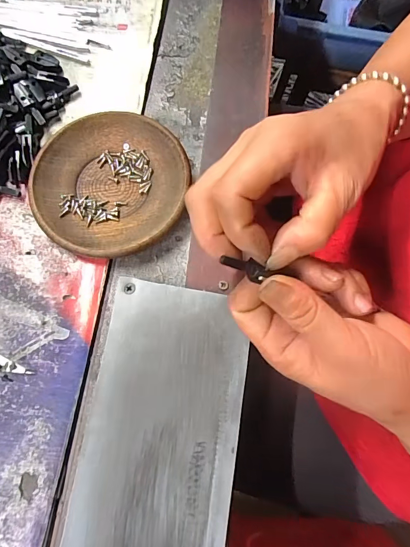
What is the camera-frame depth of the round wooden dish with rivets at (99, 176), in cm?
27.5
